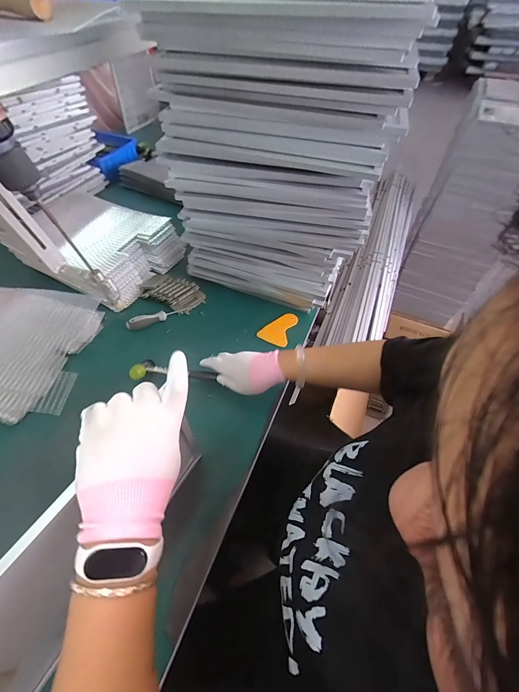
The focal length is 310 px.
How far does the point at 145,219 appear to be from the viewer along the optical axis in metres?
0.777

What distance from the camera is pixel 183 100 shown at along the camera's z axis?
1.449 feet

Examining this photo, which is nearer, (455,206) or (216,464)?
(216,464)

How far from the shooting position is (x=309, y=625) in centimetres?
24.8

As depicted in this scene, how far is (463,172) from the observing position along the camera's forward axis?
110.6 centimetres

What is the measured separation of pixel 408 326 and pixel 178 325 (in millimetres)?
893

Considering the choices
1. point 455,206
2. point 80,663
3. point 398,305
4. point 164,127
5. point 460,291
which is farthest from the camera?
point 398,305

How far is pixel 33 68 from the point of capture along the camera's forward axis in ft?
1.700

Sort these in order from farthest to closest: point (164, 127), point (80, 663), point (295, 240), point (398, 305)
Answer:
1. point (398, 305)
2. point (295, 240)
3. point (164, 127)
4. point (80, 663)

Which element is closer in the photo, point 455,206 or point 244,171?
point 244,171

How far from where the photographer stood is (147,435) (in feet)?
0.929

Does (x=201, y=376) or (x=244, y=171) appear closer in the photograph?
(x=244, y=171)

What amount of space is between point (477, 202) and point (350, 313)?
2.305 feet

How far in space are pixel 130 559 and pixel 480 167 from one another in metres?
1.468

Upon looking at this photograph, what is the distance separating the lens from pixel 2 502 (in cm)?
51.6

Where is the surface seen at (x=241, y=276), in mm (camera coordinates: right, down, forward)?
(-42, -163, 709)

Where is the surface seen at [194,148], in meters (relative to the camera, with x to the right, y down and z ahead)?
(-0.104, -0.316, 0.488)

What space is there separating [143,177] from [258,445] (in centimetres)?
95.7

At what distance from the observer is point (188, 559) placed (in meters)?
0.447

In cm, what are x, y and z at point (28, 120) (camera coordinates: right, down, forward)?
(-60.2, -58.8, 79.7)

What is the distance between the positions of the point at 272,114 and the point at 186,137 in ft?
0.470

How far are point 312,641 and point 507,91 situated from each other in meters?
1.781

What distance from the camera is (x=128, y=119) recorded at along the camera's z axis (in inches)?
53.61
